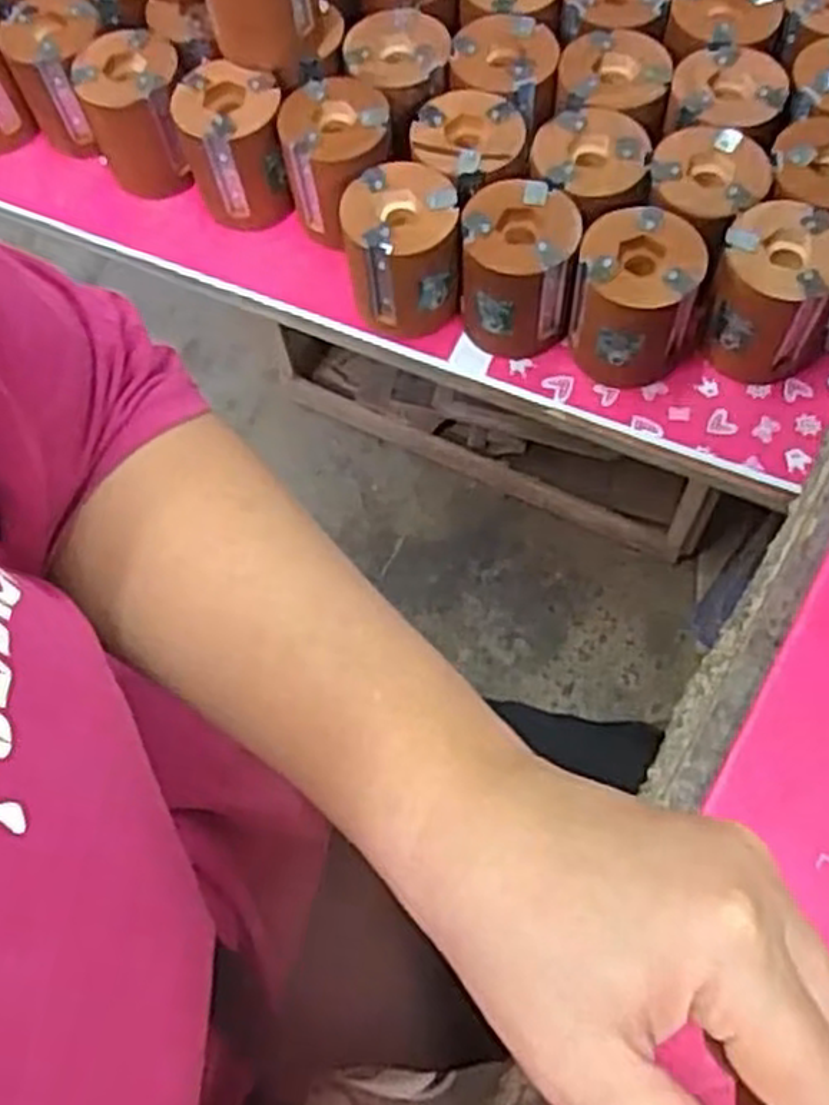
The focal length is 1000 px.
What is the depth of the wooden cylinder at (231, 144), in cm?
75.2
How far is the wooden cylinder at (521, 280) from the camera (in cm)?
69.4
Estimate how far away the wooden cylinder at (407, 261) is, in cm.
70.0
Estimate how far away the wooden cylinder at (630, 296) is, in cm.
67.6
